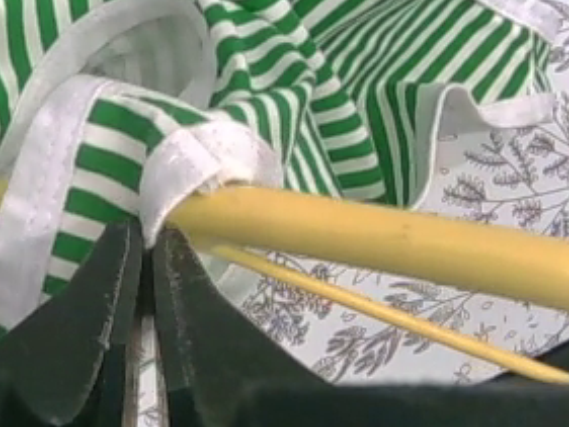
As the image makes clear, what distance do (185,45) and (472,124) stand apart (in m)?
0.128

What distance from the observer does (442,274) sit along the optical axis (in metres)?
0.140

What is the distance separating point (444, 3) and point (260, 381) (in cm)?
22.8

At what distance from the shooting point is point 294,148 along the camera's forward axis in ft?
0.694

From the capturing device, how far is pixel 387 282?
34.9 cm

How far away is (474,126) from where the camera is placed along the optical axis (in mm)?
300

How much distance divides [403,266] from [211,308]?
0.162 feet

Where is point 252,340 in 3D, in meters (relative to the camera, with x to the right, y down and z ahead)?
(-0.004, 0.014, 0.093)

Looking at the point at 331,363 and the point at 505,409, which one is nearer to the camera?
the point at 505,409

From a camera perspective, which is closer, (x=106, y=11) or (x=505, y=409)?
(x=505, y=409)

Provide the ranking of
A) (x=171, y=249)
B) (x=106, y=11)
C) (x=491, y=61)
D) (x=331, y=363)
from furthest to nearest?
(x=331, y=363) > (x=491, y=61) > (x=106, y=11) > (x=171, y=249)

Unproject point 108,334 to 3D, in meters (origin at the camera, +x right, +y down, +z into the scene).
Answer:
(-0.020, 0.014, 0.090)

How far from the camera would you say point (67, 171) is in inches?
6.21

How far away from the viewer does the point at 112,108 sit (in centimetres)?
15.9

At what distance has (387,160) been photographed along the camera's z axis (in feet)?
0.843

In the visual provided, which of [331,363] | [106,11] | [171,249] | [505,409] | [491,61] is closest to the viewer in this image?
[505,409]

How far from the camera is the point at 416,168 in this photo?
10.13 inches

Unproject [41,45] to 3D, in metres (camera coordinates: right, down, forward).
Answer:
(-0.066, -0.045, 0.206)

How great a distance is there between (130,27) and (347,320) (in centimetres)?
17.5

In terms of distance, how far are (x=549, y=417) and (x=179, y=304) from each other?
6.9 centimetres

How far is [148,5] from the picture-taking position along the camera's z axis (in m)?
0.205

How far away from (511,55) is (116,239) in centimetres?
20.9
